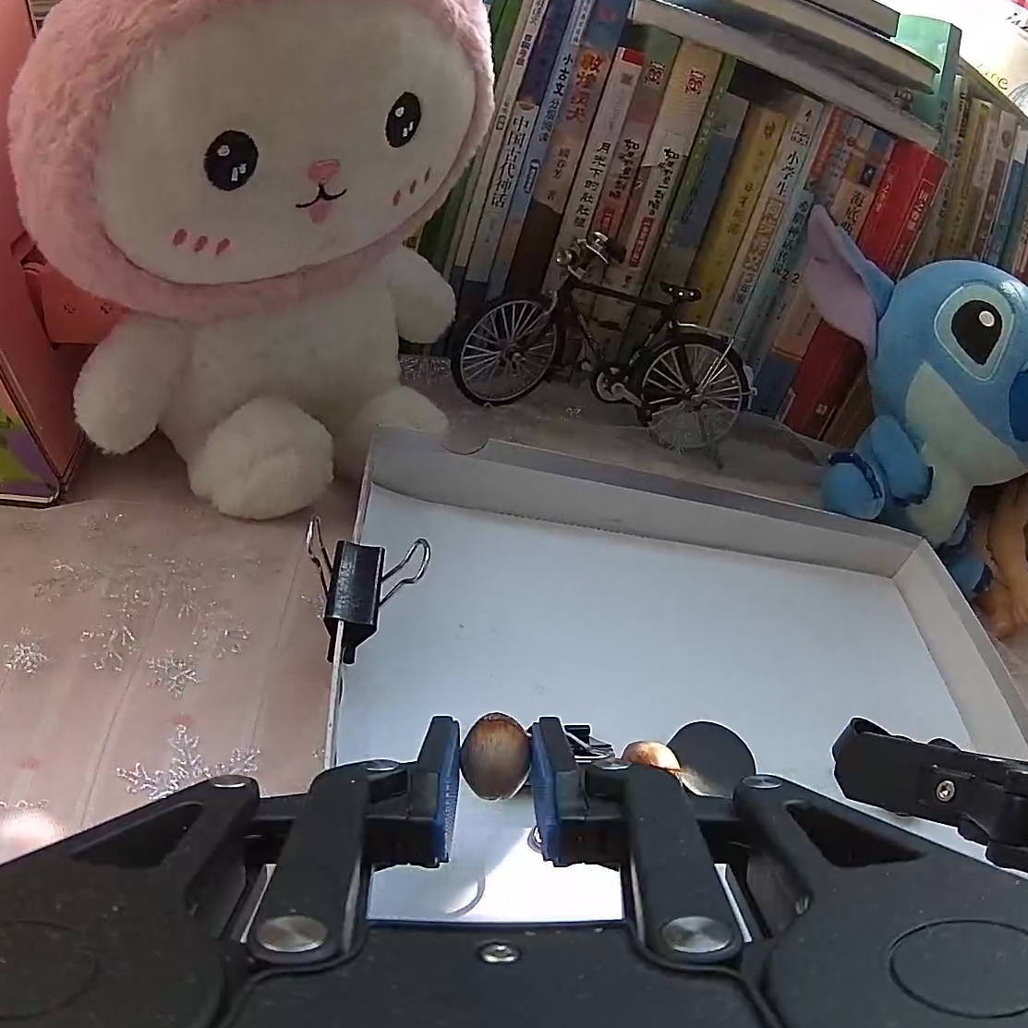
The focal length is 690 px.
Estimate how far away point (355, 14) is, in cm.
13.9
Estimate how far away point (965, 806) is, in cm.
11.7
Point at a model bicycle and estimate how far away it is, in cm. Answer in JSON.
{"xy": [600, 351], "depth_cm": 38.4}
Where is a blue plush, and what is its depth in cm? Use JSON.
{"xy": [956, 374], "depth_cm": 28.9}
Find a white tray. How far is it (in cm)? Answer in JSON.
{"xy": [688, 633], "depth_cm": 27.7}
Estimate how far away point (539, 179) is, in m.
0.336
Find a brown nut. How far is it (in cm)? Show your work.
Position in the image: (494, 757)
Endpoints: (495, 712), (495, 800)
Apparent span = 800 - 712 = 88 px
Real span ≈ 2.0 cm
Distance = focal length × real span / apparent span = 690 × 2.0 / 88 = 15.7 cm
